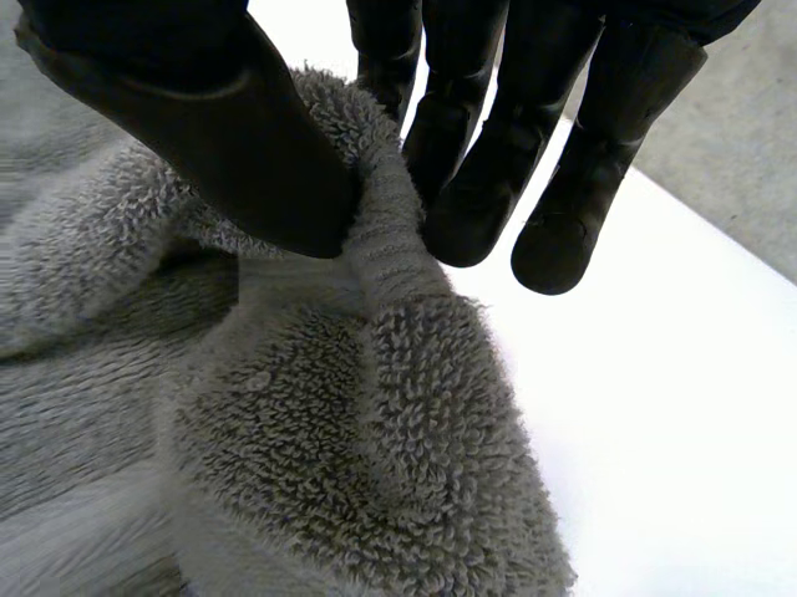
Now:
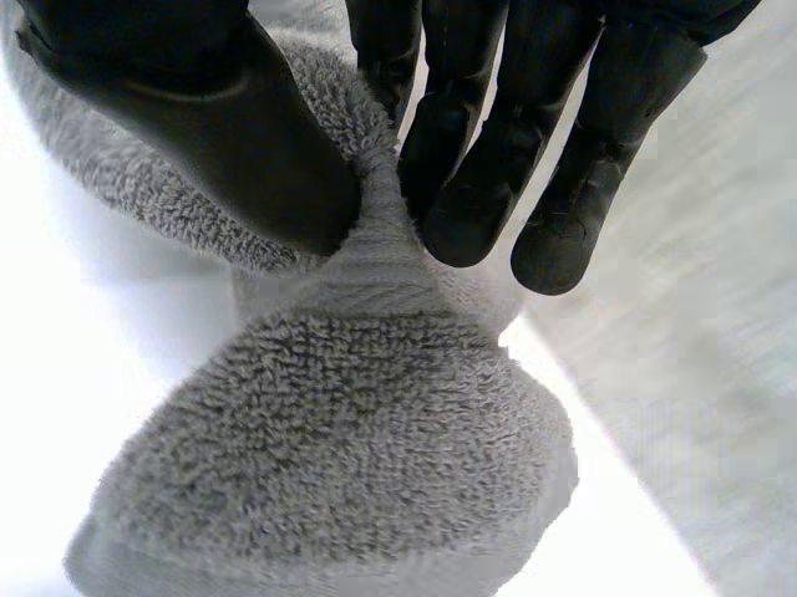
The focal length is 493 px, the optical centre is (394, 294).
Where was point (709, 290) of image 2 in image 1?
out of view
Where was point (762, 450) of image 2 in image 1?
out of view
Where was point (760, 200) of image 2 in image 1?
out of view
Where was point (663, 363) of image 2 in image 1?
[756, 86]
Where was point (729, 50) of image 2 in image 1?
out of view
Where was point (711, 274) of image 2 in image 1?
out of view
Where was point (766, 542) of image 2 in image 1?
out of view
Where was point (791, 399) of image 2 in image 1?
out of view
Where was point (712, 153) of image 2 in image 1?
out of view
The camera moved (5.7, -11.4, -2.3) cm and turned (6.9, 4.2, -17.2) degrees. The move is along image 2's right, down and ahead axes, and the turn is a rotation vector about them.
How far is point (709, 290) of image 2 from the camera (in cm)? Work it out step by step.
Same point in image 1: out of view, so can't triangulate
Depth by eye ≈ 50.6 cm
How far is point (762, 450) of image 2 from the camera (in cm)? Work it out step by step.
Same point in image 1: out of view, so can't triangulate
Depth by eye ≈ 49.4 cm
